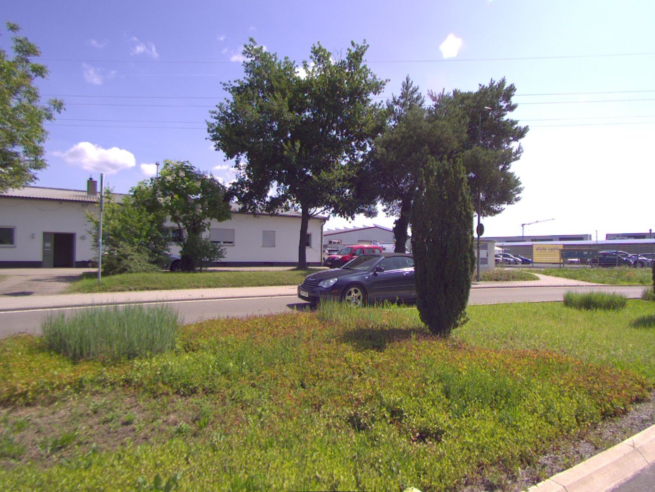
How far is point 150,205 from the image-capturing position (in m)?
18.4

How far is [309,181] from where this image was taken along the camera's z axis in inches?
783

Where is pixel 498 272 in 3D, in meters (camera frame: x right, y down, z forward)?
(8.97, 1.35, 21.02)

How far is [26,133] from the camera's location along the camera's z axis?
18.5 meters

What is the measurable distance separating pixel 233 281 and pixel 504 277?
13973 mm

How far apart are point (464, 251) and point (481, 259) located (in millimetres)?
17735

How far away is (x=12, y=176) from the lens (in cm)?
1804

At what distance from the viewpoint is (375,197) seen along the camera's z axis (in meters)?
20.3

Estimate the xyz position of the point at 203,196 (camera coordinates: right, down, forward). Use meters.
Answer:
(-5.87, -2.24, 19.22)

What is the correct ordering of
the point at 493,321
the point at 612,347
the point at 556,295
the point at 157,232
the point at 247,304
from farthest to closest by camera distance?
the point at 157,232
the point at 556,295
the point at 247,304
the point at 493,321
the point at 612,347

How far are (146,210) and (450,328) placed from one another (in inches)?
560

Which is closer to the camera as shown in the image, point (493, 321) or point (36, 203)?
point (493, 321)

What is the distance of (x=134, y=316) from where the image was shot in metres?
5.54

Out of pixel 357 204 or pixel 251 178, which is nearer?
pixel 357 204

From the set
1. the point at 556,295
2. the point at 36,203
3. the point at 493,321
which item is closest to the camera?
the point at 493,321

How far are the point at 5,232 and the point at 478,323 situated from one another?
1260 inches

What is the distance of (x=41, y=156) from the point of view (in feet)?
62.1

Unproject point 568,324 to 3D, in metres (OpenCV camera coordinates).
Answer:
(4.76, 1.48, 7.85)

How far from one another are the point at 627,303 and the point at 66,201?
29.6m

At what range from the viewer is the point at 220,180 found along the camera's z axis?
2040 cm

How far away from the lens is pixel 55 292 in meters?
11.9

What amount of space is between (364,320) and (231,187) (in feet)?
52.9

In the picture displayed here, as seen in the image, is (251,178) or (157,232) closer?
(157,232)
